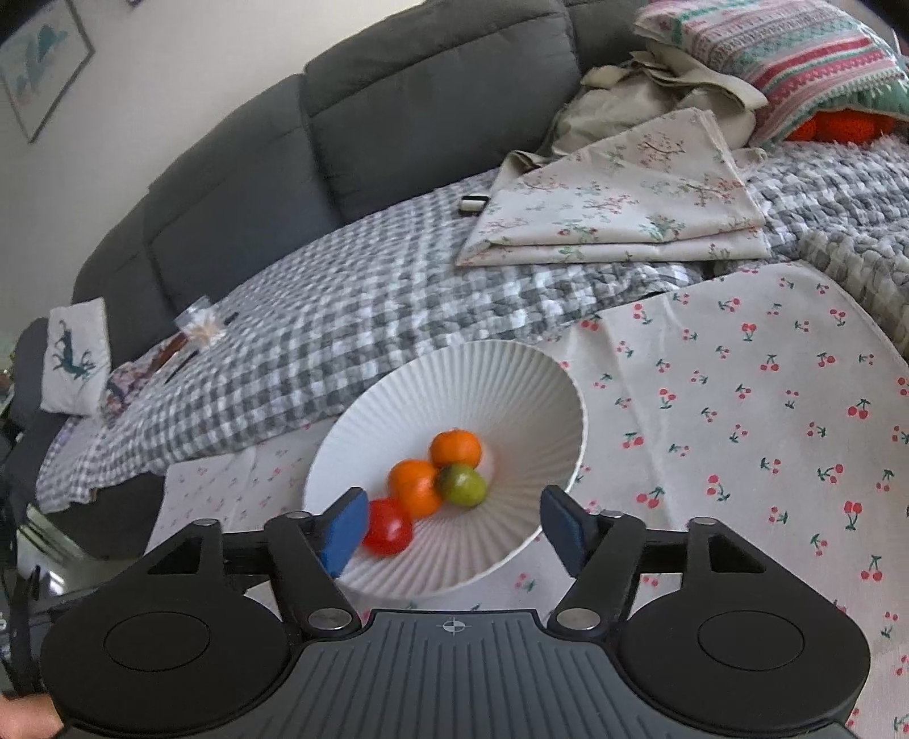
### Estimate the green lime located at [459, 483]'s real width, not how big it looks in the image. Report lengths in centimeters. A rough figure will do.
Around 3 cm

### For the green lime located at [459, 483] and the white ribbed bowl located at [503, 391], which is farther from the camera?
The white ribbed bowl

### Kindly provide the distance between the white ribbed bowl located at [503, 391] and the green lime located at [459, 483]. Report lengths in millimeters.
Around 87 mm

